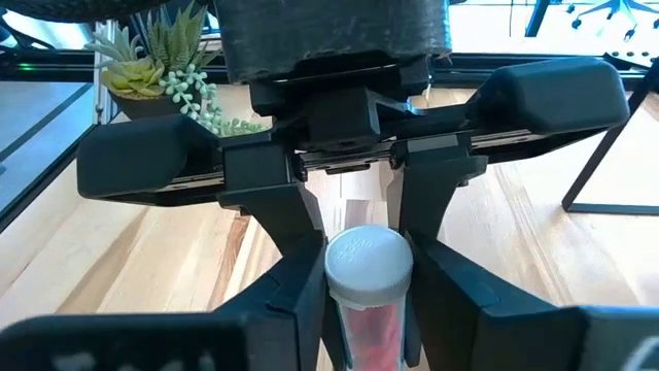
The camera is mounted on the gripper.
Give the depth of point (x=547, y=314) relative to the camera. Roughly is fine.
4 centimeters
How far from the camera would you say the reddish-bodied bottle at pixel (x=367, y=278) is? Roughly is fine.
9 centimeters
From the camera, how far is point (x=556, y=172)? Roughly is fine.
34 centimeters
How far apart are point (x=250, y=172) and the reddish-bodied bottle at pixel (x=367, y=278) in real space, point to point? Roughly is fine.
5 centimeters
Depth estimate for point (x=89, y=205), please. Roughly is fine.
33 centimeters
